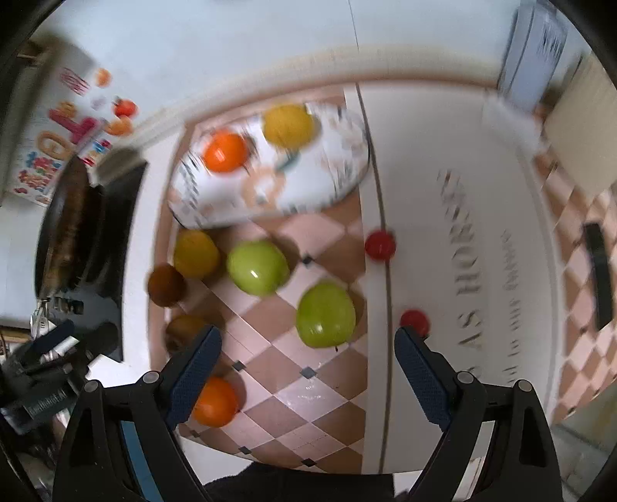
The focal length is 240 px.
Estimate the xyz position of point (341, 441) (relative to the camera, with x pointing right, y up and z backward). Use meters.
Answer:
(0.038, -0.198, -0.207)

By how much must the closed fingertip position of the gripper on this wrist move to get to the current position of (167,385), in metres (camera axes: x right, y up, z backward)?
(-0.049, -0.006, 0.065)

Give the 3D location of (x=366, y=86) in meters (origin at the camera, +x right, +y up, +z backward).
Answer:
(0.092, 0.273, -0.289)

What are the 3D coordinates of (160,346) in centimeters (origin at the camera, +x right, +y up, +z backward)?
(-21.6, -12.4, -28.9)

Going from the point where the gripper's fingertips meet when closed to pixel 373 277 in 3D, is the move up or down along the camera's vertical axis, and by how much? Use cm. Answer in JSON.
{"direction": "up", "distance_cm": 2.1}

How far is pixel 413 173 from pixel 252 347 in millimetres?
274

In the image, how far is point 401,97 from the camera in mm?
270

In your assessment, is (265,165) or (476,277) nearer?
(476,277)

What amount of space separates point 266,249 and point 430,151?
0.760 ft

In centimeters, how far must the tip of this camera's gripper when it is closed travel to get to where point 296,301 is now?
12.4

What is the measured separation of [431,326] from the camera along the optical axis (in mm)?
212

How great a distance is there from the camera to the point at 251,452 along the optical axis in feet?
0.744

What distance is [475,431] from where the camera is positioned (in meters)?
0.041

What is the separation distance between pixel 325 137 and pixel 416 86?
0.187 meters

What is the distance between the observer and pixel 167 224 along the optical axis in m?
0.328

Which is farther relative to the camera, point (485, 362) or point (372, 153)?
point (372, 153)

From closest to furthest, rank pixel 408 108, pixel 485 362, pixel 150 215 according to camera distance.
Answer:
pixel 485 362 < pixel 408 108 < pixel 150 215

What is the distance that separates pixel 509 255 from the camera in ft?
0.653

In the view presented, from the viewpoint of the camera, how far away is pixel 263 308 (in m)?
0.260

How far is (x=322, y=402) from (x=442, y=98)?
44.0 cm

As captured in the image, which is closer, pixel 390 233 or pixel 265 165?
pixel 390 233

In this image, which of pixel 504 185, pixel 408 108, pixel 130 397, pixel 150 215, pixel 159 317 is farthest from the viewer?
pixel 150 215

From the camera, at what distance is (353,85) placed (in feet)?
0.965

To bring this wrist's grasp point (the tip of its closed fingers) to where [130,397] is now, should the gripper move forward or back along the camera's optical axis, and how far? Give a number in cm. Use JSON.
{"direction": "back", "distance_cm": 7.6}

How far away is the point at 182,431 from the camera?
0.255 meters

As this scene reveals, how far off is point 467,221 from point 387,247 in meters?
0.109

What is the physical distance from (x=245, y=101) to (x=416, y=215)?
13.37 inches
